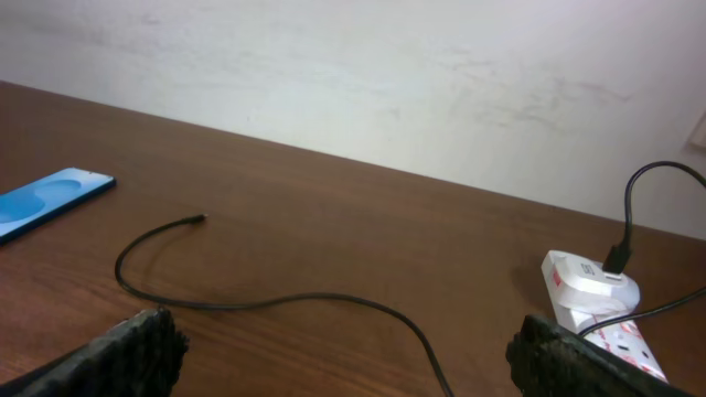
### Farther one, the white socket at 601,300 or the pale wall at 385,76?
the pale wall

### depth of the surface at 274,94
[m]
about 0.629 m

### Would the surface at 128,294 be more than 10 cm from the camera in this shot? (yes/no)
yes

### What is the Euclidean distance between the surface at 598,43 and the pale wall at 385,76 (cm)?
about 29.5 cm

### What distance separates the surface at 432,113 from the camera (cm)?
about 57.7 cm

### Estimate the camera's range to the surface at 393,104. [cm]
about 58.6 cm

